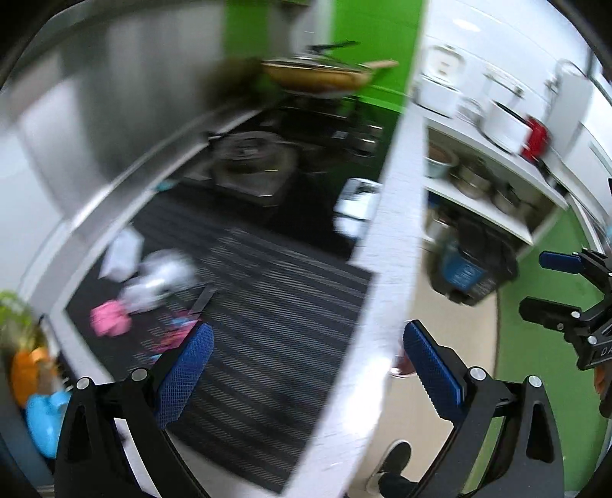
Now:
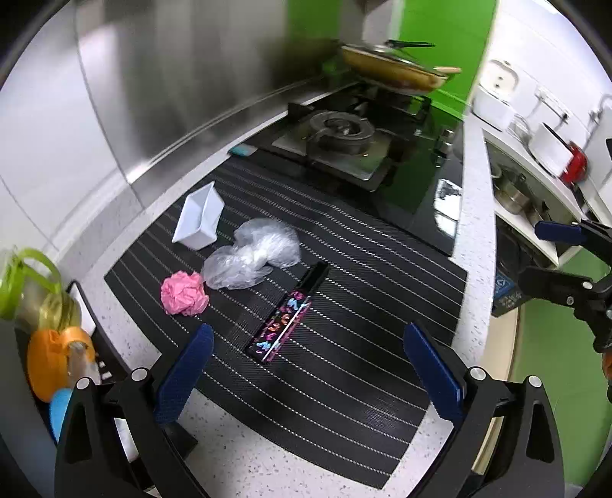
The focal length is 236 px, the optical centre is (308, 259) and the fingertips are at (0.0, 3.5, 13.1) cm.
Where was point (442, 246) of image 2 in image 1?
[343, 251]
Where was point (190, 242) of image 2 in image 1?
[112, 277]
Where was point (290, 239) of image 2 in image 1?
[185, 266]
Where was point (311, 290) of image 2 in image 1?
[204, 309]
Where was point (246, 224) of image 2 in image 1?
[150, 256]
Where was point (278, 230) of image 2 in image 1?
[176, 258]
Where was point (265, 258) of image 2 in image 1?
[163, 284]
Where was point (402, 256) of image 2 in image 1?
[299, 267]
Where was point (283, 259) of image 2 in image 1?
[177, 284]
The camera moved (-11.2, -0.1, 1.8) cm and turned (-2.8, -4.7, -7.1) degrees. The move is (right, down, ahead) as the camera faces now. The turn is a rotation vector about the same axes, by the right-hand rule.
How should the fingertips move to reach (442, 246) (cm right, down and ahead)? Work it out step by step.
Match in image 1: (343, 251)
Lens distortion: too large to triangulate
Depth ≈ 29.7 cm
Right of the camera ≈ 19.2 cm
Down from the camera ≈ -1.8 cm
From the fingertips = (right, down, depth) − fingertips = (19.2, -1.8, 29.7) − (0.0, 3.5, 13.1) = (19.2, -5.3, 16.6) cm
Between the fingers? no
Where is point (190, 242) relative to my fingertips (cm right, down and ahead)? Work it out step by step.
Match in image 1: (112, 277)
Lens distortion: too large to triangulate
Depth ≈ 25.4 cm
Right of the camera ≈ -14.0 cm
Down from the camera ≈ -2.0 cm
From the fingertips = (right, down, depth) − fingertips = (-14.0, -2.0, 25.4) − (0.0, 3.5, 13.1) = (-14.0, -5.5, 12.3) cm
Between the fingers? no
